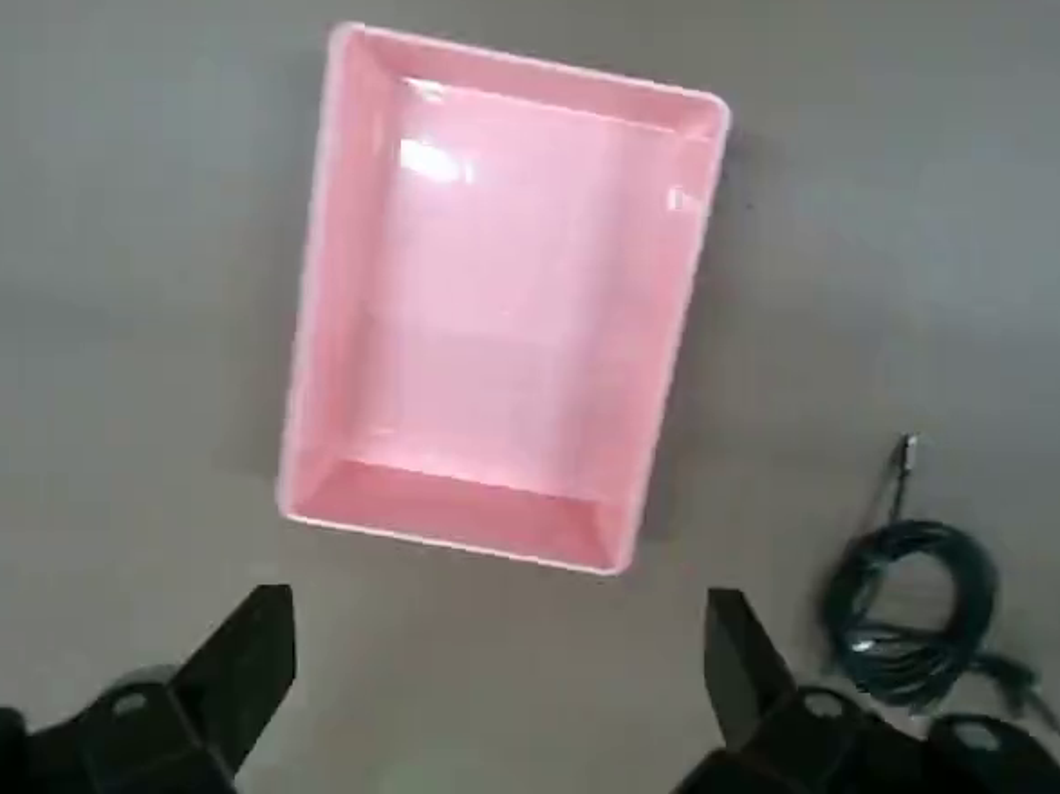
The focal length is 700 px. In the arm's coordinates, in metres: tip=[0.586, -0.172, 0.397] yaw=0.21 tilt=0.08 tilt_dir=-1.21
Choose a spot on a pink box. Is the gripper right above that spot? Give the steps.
Pink box: at (502, 289)
Where the gripper would land: (532, 333)
Offset right in the picture ≈ -0.023 m
Offset up in the picture ≈ 0.033 m
Picture right, in the arm's axes = (cos(yaw), sin(yaw)) = (cos(0.21), sin(0.21)) = (0.978, 0.208)
Picture up, in the arm's axes = (-sin(yaw), cos(yaw)) = (-0.208, 0.978)
Move = offset right · picture right + offset up · picture up = -0.023 · (0.978, 0.208) + 0.033 · (-0.208, 0.978) = (-0.029, 0.027) m
Target = tip + move = (0.586, -0.172) + (-0.029, 0.027) = (0.557, -0.145) m
Length of the move = √((-0.029)² + 0.027²) = 0.040 m
Lined up (within 0.02 m)? 0.040 ≥ 0.02, so no
